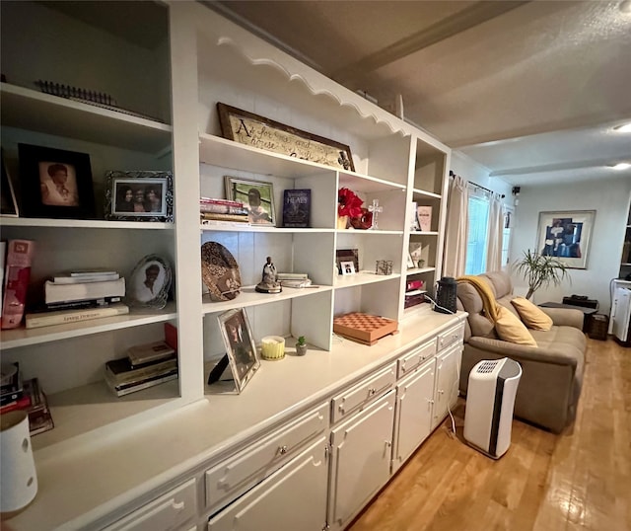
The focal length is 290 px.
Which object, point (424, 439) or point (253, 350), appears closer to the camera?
point (253, 350)

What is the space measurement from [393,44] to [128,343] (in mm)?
1743

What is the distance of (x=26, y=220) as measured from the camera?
69 cm

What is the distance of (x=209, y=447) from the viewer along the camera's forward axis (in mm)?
828

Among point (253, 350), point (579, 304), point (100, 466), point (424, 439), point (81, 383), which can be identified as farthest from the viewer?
point (579, 304)

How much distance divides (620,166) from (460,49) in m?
3.68

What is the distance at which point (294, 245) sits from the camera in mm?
1614

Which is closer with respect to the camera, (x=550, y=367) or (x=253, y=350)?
(x=253, y=350)

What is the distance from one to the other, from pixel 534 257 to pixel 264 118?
5237mm

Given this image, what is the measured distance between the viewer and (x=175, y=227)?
2.96ft

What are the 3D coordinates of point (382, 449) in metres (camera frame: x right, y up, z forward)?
(0.35, -0.97, 1.53)

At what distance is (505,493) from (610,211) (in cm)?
471

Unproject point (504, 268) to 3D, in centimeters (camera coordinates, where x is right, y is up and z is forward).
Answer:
(332, -6, 507)

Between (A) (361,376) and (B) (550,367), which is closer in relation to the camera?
(A) (361,376)

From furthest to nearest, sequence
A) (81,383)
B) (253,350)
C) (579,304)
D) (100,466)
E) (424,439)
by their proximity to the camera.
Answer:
1. (579,304)
2. (424,439)
3. (253,350)
4. (81,383)
5. (100,466)

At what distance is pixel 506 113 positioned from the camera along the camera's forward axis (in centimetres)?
206

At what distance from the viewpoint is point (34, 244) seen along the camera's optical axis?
2.78 ft

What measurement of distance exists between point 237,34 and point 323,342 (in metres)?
1.35

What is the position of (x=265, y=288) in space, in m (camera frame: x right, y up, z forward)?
(-0.22, -0.10, 1.28)

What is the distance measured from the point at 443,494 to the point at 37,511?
187 centimetres

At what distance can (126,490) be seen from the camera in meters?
0.68

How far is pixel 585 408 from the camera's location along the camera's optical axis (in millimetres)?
2492

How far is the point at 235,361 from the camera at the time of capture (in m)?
1.13
